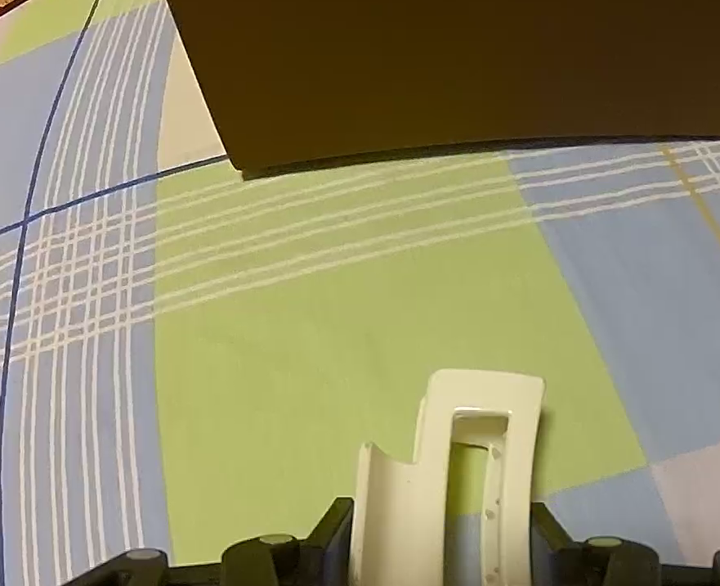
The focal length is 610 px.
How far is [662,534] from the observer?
14.9cm

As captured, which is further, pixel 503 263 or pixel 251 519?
pixel 503 263

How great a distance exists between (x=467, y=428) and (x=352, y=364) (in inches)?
2.01

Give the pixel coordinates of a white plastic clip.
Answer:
[457,501]

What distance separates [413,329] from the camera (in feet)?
0.65

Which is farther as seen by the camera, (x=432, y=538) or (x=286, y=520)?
(x=286, y=520)

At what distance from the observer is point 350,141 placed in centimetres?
23.4

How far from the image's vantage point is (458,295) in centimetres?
20.4

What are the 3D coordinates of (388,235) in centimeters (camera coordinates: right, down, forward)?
(1.0, -2.1, 22.3)

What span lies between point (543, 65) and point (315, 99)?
83 mm

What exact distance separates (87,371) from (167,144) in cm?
11.3

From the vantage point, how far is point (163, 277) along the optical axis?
0.23 m

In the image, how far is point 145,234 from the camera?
0.24 metres

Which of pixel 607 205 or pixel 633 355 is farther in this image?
pixel 607 205

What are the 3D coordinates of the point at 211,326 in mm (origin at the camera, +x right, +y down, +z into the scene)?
(-53, 11, 211)

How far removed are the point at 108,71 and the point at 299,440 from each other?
0.25 m

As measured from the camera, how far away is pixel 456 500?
0.530 ft

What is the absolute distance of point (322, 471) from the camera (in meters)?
0.18
